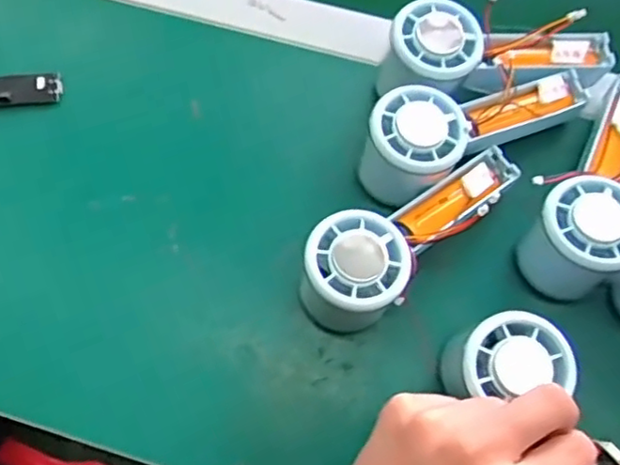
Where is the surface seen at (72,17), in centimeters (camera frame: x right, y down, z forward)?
(-17.5, -15.8, 46.8)

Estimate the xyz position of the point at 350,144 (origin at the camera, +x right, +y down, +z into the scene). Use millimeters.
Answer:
(27, -60, 435)

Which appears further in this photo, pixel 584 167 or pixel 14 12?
pixel 14 12

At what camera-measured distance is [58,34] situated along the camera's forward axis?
0.47 meters

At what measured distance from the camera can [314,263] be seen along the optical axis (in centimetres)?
35.0

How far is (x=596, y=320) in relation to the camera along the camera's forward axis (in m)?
0.40

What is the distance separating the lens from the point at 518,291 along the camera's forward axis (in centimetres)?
41.0

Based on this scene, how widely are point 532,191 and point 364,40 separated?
0.525 ft

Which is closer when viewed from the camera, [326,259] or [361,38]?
[326,259]

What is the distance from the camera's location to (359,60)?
17.55 inches

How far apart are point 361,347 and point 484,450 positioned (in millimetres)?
138

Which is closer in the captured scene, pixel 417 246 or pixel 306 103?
pixel 417 246

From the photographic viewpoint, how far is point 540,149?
18.44 inches

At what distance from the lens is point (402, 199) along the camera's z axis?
16.01 inches

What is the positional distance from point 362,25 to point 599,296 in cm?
24.2

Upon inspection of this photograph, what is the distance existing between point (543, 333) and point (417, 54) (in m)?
0.18

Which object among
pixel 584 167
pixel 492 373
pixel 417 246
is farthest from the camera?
pixel 584 167

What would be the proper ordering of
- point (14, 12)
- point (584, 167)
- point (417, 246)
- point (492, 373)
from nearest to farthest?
point (492, 373) → point (417, 246) → point (584, 167) → point (14, 12)

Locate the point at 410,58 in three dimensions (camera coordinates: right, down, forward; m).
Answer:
(0.061, -0.106, 0.393)

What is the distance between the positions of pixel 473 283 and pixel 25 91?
331mm

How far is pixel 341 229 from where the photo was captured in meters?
0.36

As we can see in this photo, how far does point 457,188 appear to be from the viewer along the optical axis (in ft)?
1.31

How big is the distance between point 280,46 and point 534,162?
0.655 ft
